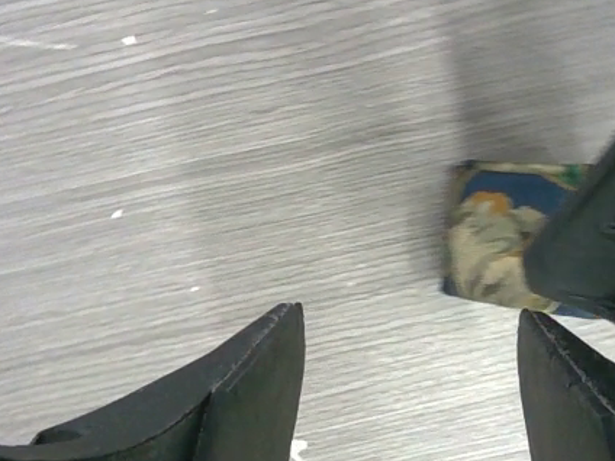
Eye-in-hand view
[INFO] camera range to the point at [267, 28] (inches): 10.6
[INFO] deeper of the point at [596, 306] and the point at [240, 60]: point at [240, 60]
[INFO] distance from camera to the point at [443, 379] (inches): 10.8
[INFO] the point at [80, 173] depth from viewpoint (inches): 11.3
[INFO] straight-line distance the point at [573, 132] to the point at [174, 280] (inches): 7.3
